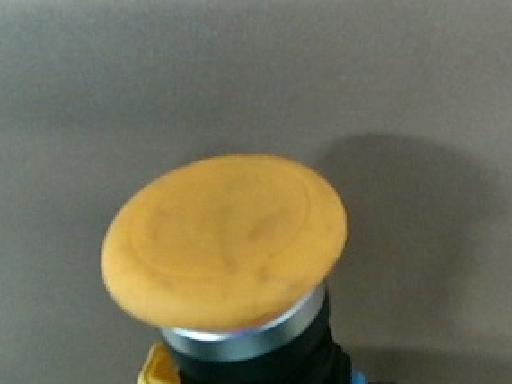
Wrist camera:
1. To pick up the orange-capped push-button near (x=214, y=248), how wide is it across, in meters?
~0.040 meters
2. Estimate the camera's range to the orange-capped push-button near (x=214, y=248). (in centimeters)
~11.1 centimeters
